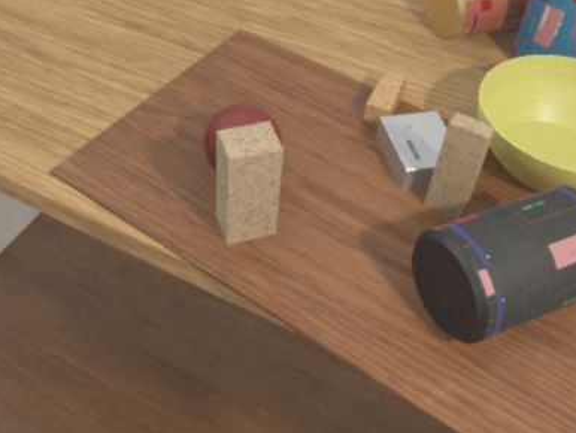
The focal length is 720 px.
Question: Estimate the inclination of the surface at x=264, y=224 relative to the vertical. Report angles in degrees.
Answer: 0

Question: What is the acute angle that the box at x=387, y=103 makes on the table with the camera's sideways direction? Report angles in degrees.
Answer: 67

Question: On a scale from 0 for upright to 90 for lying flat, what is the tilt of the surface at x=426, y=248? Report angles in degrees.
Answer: 0

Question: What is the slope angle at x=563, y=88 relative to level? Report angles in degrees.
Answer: 62

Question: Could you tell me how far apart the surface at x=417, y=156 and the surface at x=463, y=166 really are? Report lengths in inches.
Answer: 2.3

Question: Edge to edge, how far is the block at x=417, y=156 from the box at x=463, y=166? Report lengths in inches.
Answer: 0.3

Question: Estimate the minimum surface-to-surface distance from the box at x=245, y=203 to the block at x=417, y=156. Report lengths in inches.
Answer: 4.3

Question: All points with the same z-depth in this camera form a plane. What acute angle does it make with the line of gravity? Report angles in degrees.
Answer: 49

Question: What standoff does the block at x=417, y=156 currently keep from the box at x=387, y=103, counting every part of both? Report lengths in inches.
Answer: 0.4

